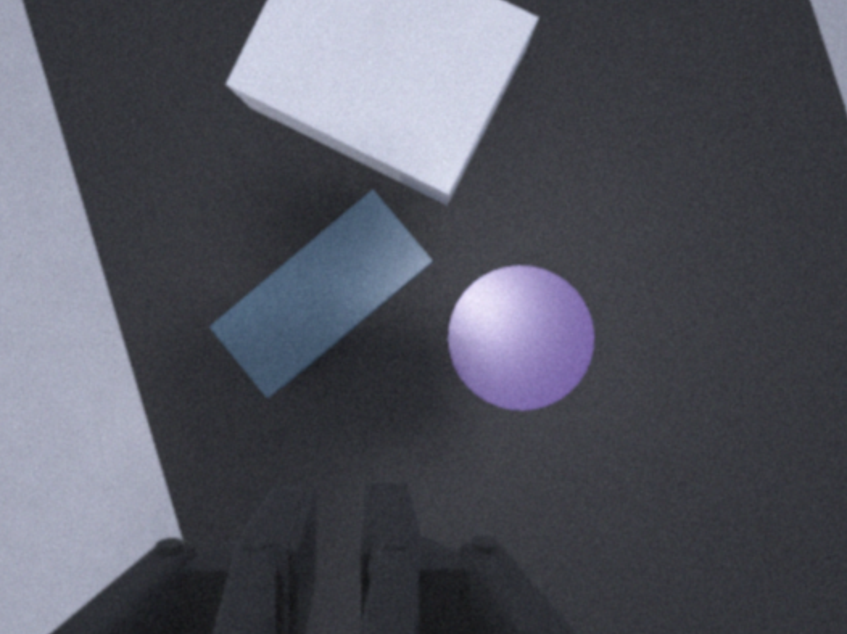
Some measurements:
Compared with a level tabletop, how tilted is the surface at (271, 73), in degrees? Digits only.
0

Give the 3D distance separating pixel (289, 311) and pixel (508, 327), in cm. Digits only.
15.2

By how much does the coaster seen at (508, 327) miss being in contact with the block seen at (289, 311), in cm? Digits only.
3.1

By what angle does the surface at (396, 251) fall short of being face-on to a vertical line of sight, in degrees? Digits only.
0

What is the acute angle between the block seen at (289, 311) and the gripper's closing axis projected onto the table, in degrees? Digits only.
40

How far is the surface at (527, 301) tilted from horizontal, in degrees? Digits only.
0

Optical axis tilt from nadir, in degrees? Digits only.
3

